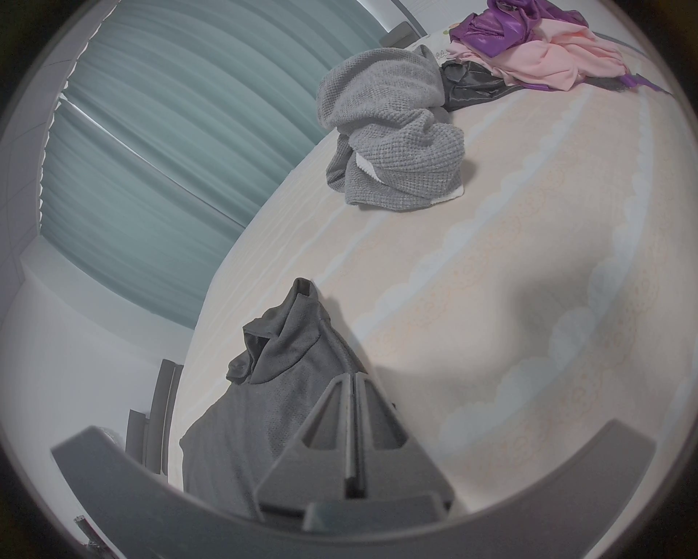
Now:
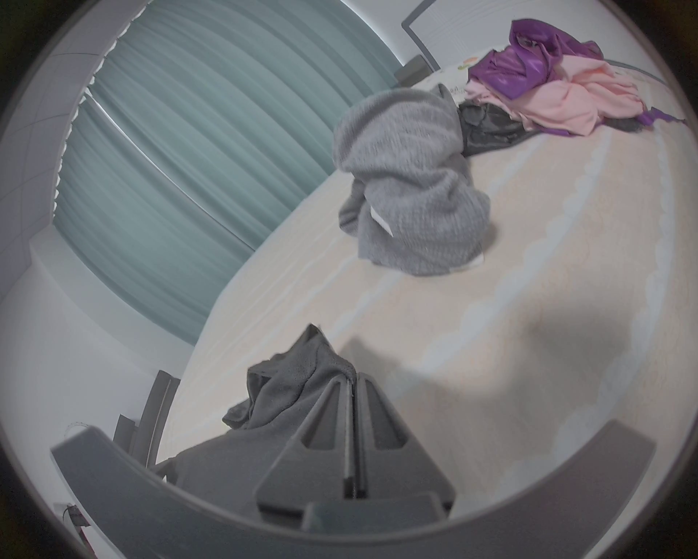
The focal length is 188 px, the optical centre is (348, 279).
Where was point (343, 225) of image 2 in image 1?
[331, 182]
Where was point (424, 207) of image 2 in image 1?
[402, 140]
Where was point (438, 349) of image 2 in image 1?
[423, 269]
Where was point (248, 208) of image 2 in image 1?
[236, 185]
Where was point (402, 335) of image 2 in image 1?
[390, 263]
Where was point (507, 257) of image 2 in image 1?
[485, 186]
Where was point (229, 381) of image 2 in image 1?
[229, 346]
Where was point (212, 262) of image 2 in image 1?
[205, 244]
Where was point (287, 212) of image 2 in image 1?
[277, 186]
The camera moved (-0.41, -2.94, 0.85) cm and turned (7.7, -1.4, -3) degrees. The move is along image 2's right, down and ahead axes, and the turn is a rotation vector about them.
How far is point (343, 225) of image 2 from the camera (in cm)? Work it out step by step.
In image 1: (331, 182)
Lens distortion: too large to triangulate
Estimated depth ≈ 26.8 cm
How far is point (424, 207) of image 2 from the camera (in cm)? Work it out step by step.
In image 1: (402, 140)
Lens distortion: too large to triangulate
Estimated depth ≈ 10.2 cm
